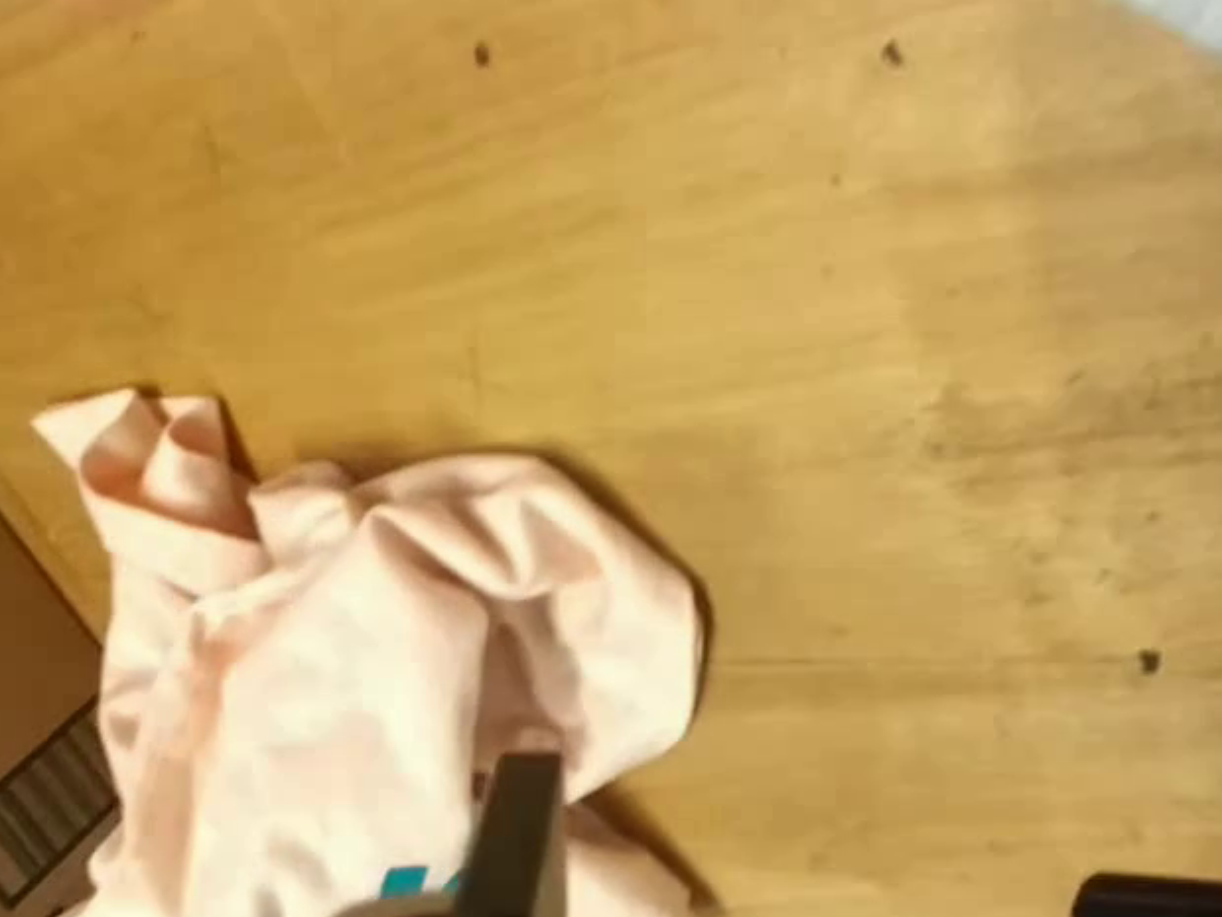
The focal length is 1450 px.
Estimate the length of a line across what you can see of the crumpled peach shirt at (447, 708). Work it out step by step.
Physical span: about 18.2 cm
Opposite edges: (100, 697), (695, 716)
Span in the image = sqrt((695 - 100)^2 + (716 - 697)^2) = 595 px
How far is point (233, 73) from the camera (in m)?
0.344
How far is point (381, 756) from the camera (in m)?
0.368
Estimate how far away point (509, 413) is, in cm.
37.0
